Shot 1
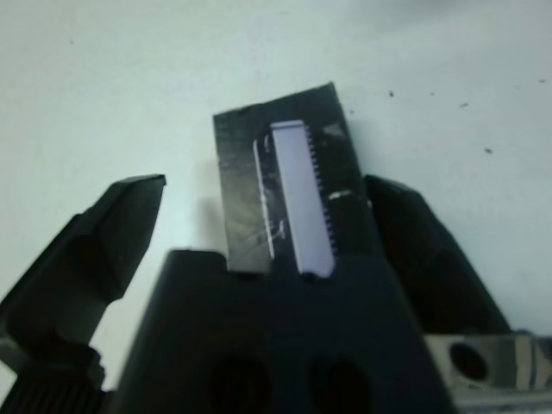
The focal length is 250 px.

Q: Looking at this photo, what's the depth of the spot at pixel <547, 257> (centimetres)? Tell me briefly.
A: The depth of the spot at pixel <547, 257> is 8.6 cm.
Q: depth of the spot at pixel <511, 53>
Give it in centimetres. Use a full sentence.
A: The spot at pixel <511, 53> is at a depth of 10.3 cm.
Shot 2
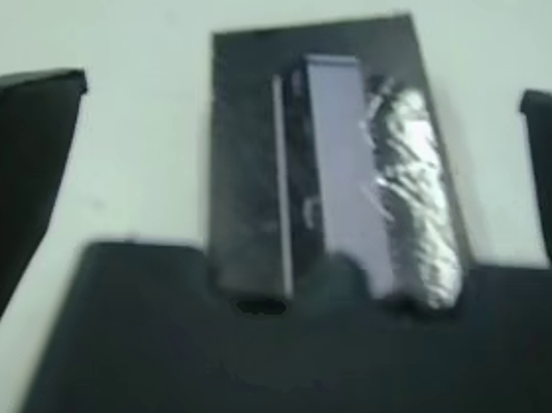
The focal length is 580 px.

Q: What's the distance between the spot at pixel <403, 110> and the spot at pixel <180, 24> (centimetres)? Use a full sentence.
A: The distance separating the spot at pixel <403, 110> and the spot at pixel <180, 24> is roughly 10.0 cm.
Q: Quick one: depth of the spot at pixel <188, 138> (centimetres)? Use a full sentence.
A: In camera coordinates, the spot at pixel <188, 138> has a depth of 18.0 cm.
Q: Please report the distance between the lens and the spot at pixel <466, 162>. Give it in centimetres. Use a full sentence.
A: Along the camera's viewing axis, the spot at pixel <466, 162> is 16.4 cm out.
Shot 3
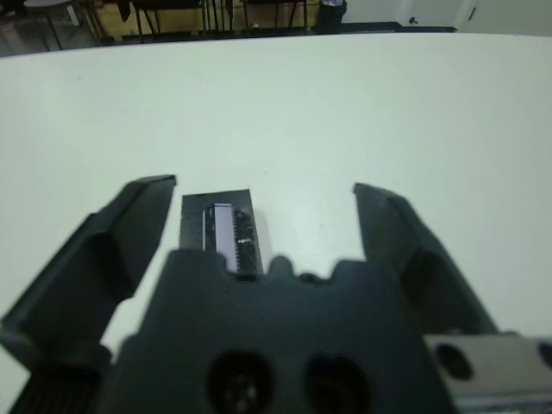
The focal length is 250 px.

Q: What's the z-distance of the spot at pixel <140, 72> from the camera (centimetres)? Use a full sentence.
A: Along the camera's viewing axis, the spot at pixel <140, 72> is 40.4 cm out.
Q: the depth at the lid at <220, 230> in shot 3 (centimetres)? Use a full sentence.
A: From where the picture was taken, the lid at <220, 230> in shot 3 is about 18.6 cm away.
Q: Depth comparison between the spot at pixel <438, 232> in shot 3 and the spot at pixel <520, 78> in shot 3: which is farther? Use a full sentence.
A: Checking the spot at pixel <438, 232> in shot 3 against the spot at pixel <520, 78> in shot 3, the farther from the camera turns out to be the spot at pixel <520, 78> in shot 3.
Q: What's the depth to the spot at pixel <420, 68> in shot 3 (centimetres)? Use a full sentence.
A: Relative to the camera, the spot at pixel <420, 68> in shot 3 sits at a depth of 42.4 cm.
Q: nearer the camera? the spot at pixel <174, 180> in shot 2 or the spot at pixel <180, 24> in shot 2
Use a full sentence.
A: Of the spot at pixel <174, 180> in shot 2 and the spot at pixel <180, 24> in shot 2, the shallower in depth is the spot at pixel <174, 180> in shot 2.
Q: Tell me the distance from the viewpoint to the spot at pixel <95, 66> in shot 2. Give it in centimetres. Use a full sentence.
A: Looking through the camera, the spot at pixel <95, 66> in shot 2 is about 19.9 cm away.
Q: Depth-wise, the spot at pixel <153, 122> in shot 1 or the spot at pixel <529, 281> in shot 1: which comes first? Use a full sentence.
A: Depth-wise, of the spot at pixel <153, 122> in shot 1 and the spot at pixel <529, 281> in shot 1, the nearer is the spot at pixel <529, 281> in shot 1.
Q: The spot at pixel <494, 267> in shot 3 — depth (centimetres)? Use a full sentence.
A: The spot at pixel <494, 267> in shot 3 sits 20.1 cm from the camera.
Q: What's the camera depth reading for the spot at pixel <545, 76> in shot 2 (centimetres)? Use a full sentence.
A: By my estimate, the spot at pixel <545, 76> in shot 2 is 17.5 cm from the camera.
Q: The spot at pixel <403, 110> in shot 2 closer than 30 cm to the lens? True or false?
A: True
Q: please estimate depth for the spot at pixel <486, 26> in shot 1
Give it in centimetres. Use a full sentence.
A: The photo places the spot at pixel <486, 26> in shot 1 at a depth of 10.8 cm.
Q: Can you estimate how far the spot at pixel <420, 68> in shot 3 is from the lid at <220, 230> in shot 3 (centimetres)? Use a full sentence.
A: Taking depth into account, the lid at <220, 230> in shot 3 and the spot at pixel <420, 68> in shot 3 are 45.5 cm apart.
